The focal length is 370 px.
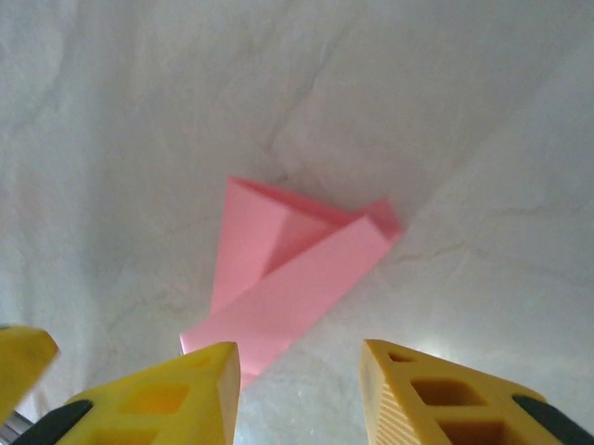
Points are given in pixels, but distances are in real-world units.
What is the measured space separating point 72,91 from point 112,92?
0.162ft

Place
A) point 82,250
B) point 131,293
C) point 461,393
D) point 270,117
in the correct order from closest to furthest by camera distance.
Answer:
point 461,393 < point 270,117 < point 131,293 < point 82,250

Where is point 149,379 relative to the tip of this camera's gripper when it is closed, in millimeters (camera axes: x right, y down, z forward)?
(-30, -4, -21)

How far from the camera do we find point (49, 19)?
10.09 inches

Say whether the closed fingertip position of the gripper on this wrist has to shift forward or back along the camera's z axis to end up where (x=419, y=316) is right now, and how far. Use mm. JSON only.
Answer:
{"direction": "forward", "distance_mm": 59}

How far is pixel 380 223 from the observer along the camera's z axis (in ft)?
0.500

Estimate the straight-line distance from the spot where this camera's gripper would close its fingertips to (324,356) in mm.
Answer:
98

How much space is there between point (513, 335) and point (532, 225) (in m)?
0.042

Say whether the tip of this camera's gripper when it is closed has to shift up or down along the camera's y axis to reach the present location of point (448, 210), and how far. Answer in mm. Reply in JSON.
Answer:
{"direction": "up", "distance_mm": 40}

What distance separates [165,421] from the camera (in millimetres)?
58

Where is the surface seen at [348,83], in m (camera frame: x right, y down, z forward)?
(0.023, -0.057, 0.148)

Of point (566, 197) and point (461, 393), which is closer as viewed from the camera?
point (461, 393)

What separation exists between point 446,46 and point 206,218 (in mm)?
146

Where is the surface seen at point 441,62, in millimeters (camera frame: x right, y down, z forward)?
(52, -57, 128)

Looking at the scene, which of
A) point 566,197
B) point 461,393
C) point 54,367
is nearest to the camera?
point 461,393

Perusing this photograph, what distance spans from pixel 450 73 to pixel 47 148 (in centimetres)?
30.9

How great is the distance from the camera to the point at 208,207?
0.681ft

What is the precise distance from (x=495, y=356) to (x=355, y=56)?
0.129m

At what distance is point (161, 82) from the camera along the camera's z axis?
0.207m

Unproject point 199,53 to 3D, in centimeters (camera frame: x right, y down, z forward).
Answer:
(-4.8, -8.8, 18.7)

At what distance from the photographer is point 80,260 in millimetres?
307

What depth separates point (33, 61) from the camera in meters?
0.280

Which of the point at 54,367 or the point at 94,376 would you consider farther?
the point at 54,367

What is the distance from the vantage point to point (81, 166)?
274mm

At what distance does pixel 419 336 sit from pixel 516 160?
0.079 m

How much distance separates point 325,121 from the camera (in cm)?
15.7

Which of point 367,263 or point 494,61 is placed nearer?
point 494,61
